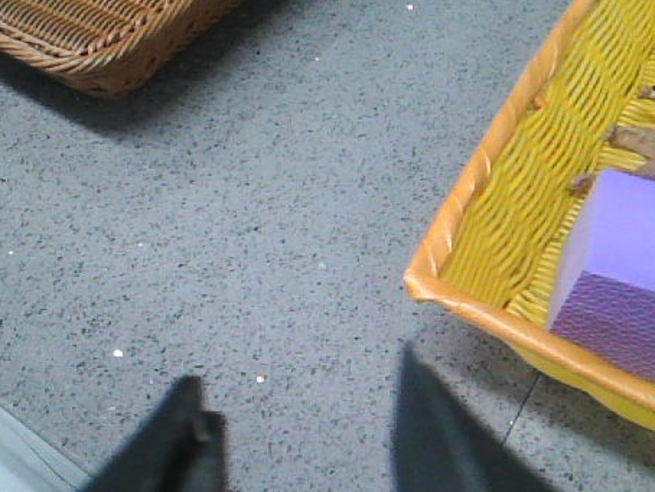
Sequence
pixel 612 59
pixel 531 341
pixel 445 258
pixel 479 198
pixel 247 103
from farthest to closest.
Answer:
pixel 247 103, pixel 612 59, pixel 479 198, pixel 445 258, pixel 531 341

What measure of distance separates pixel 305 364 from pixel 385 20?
0.272m

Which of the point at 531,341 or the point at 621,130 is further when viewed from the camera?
the point at 621,130

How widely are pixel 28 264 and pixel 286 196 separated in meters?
0.148

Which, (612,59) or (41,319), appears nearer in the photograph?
(41,319)

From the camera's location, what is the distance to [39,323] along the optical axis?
0.362 metres

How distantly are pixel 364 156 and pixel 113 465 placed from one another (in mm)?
354

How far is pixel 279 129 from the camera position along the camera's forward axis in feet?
1.448

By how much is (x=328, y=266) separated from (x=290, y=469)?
0.110m

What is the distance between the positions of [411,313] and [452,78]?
0.594 feet

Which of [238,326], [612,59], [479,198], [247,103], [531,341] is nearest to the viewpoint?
[531,341]

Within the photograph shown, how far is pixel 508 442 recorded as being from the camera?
323 mm

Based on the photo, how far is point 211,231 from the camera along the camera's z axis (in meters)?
0.395

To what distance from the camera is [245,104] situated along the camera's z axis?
0.455 meters

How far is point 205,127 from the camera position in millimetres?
443

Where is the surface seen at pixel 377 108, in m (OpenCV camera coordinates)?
(0.031, -0.087, 0.450)

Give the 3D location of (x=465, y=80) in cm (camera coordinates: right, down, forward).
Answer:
(8.9, -10.8, 46.4)

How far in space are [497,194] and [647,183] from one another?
0.201ft

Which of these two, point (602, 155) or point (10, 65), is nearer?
point (602, 155)

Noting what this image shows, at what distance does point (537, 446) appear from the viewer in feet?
1.054

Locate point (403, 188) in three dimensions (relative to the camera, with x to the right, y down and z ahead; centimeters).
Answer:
(4.4, -3.3, 41.1)

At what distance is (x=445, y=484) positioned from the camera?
90mm

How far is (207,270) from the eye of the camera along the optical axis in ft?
1.245
